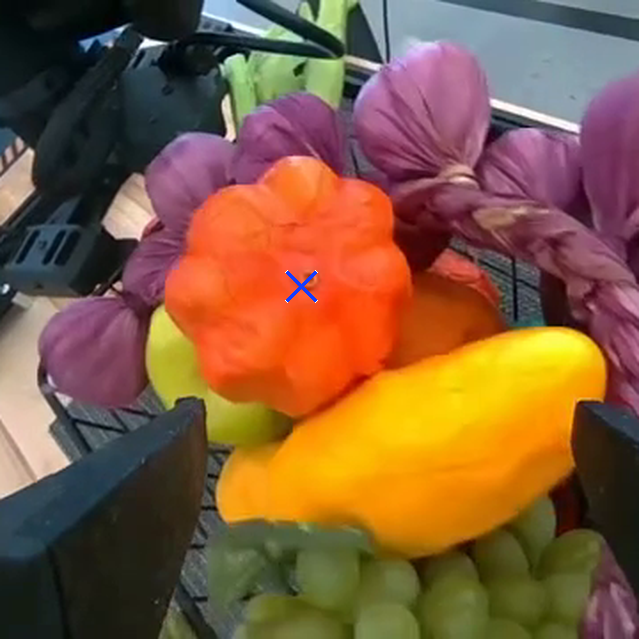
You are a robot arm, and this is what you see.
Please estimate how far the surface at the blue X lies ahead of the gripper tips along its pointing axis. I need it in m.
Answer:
approximately 0.052m
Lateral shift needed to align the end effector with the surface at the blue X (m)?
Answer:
0.022m left
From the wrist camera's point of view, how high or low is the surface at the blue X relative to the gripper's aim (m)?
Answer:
0.011m up
